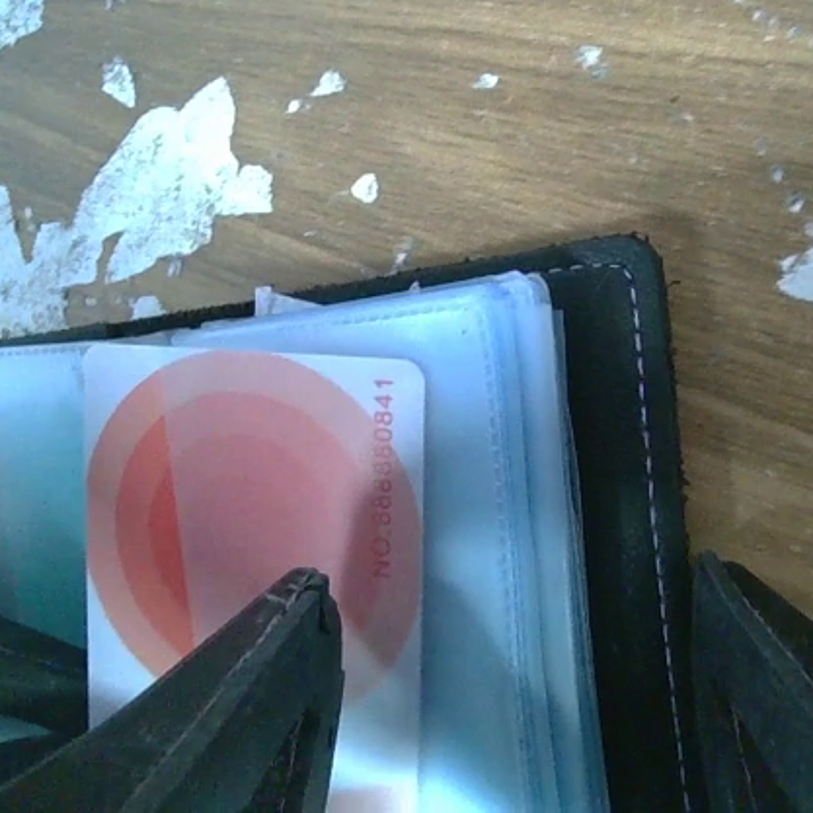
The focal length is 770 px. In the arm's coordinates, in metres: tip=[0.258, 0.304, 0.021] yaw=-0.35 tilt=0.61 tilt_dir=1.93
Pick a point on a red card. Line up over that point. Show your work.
Red card: at (256, 482)
Where the gripper would land: (515, 610)
Gap right in the image ≈ -0.037 m
Gap up in the image ≈ 0.015 m
Image right, in the arm's axes = (cos(yaw), sin(yaw)) = (cos(-0.35), sin(-0.35)) = (0.939, -0.343)
Image up, in the arm's axes = (-sin(yaw), cos(yaw)) = (0.343, 0.939)
Move = gap right × image right + gap up × image up = -0.037 × (0.939, -0.343) + 0.015 × (0.343, 0.939) = (-0.030, 0.027) m
Goal = tip + move = (0.258, 0.304) + (-0.030, 0.027) = (0.228, 0.331) m
Length of the move = √((-0.030)² + 0.027²) = 0.040 m
Lined up before moving (within 0.02 m)? 0.040 ≥ 0.02, so no
